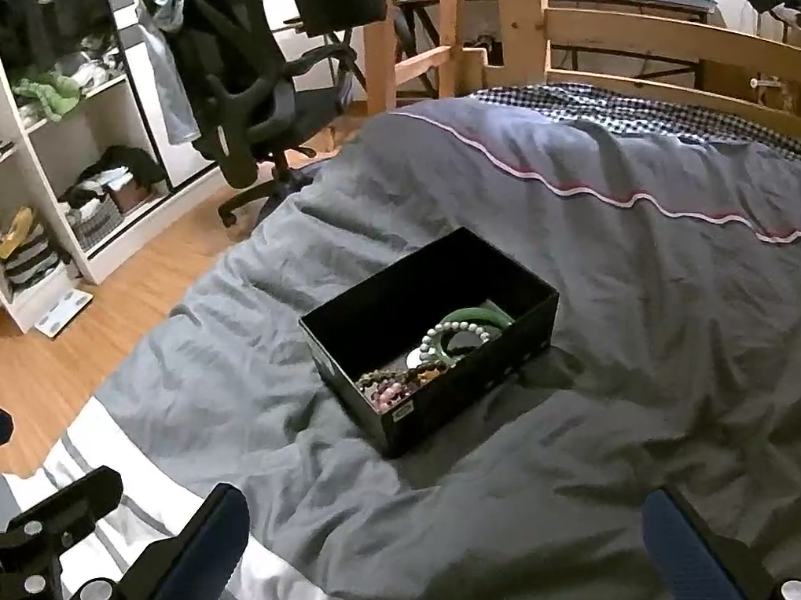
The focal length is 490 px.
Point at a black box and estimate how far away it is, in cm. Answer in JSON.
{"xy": [384, 316], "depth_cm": 42.1}
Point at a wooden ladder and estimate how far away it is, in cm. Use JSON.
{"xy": [384, 75], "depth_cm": 75.1}
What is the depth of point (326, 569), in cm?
28.0
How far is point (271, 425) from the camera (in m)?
0.360
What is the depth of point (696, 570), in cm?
8.1
